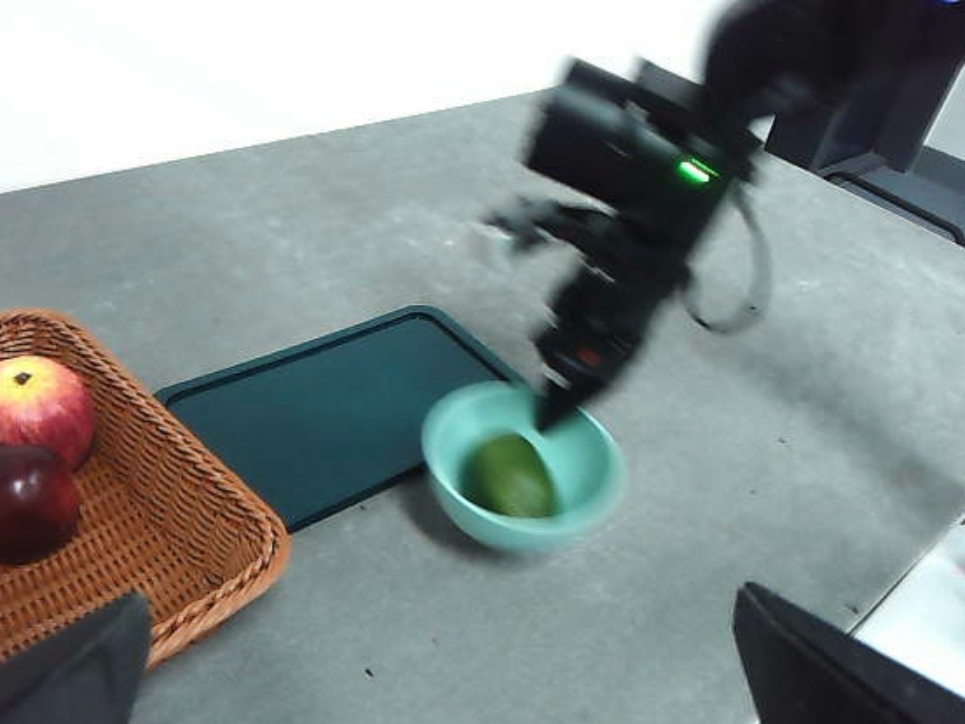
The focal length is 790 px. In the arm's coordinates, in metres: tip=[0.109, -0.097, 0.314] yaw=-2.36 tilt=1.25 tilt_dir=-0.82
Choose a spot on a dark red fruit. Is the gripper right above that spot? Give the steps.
Dark red fruit: at (13, 503)
Going straight down, the gripper lands: below the image
Offset right in the image ≈ -0.211 m
Offset up in the image ≈ 0.225 m
Image right, in the arm's axes = (cos(yaw), sin(yaw)) = (cos(-2.36), sin(-2.36)) = (-0.710, -0.704)
Image up, in the arm's axes = (-sin(yaw), cos(yaw)) = (0.704, -0.710)
Move = offset right × image right + offset up × image up = -0.211 × (-0.710, -0.704) + 0.225 × (0.704, -0.710) = (0.308, -0.011) m
Target = tip + move = (0.109, -0.097) + (0.308, -0.011) = (0.417, -0.108) m
Length of the move = √(0.308² + (-0.011)²) = 0.308 m
Lined up (within 0.02 m)? 0.308 ≥ 0.02, so no
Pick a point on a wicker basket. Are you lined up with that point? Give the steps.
Wicker basket: at (136, 541)
Going straight down, the gripper lands: below the image
Offset right in the image ≈ -0.160 m
Offset up in the image ≈ 0.246 m
Image right, in the arm's axes = (cos(yaw), sin(yaw)) = (cos(-2.36), sin(-2.36)) = (-0.710, -0.704)
Image up, in the arm's axes = (-sin(yaw), cos(yaw)) = (0.704, -0.710)
Move = offset right × image right + offset up × image up = -0.160 × (-0.710, -0.704) + 0.246 × (0.704, -0.710) = (0.287, -0.062) m
Target = tip + move = (0.109, -0.097) + (0.287, -0.062) = (0.396, -0.159) m
Length of the move = √(0.287² + (-0.062)²) = 0.294 m
Lined up (within 0.02 m)? 0.294 ≥ 0.02, so no
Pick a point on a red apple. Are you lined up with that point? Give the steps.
Red apple: at (32, 407)
Going straight down, the gripper lands: below the image
Offset right in the image ≈ -0.220 m
Offset up in the image ≈ 0.283 m
Image right, in the arm's axes = (cos(yaw), sin(yaw)) = (cos(-2.36), sin(-2.36)) = (-0.710, -0.704)
Image up, in the arm's axes = (-sin(yaw), cos(yaw)) = (0.704, -0.710)
Move = offset right × image right + offset up × image up = -0.220 × (-0.710, -0.704) + 0.283 × (0.704, -0.710) = (0.355, -0.046) m
Target = tip + move = (0.109, -0.097) + (0.355, -0.046) = (0.464, -0.143) m
Length of the move = √(0.355² + (-0.046)²) = 0.358 m
Lined up (within 0.02 m)? 0.358 ≥ 0.02, so no
